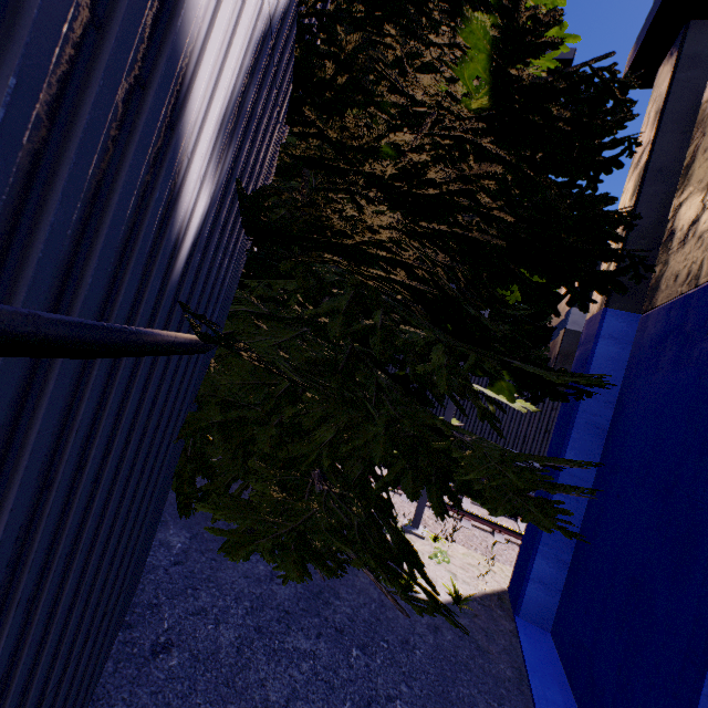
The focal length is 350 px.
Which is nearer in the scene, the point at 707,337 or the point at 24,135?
the point at 24,135

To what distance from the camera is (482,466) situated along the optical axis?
2.88m

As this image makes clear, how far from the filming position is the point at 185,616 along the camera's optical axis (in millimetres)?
3639

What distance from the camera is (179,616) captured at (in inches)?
142

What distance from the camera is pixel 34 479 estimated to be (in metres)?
1.11

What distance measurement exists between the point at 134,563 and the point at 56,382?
84.9 inches

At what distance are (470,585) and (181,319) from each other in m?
6.55

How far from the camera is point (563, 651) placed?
15.5 ft

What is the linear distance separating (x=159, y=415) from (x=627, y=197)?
25.8 feet

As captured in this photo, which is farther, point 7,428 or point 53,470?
point 53,470

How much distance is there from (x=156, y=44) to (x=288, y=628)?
16.0 ft

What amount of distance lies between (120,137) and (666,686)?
4.95 m

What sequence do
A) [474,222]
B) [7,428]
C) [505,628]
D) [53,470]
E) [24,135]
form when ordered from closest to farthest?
[24,135], [7,428], [53,470], [474,222], [505,628]

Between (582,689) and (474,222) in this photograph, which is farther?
(582,689)

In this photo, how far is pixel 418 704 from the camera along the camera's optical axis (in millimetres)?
3479

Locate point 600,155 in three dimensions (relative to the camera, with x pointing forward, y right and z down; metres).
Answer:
(4.37, 3.04, -2.45)

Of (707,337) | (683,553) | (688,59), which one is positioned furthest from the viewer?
(688,59)

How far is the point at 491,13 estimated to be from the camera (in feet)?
13.4

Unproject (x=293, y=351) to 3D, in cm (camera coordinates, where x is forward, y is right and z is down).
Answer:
(386, -66, -3)

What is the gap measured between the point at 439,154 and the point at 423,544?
23.0 ft

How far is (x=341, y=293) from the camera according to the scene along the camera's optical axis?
438 cm

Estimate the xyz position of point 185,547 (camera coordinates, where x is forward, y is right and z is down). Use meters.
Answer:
(4.73, -2.25, 2.58)

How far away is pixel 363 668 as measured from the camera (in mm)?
3689
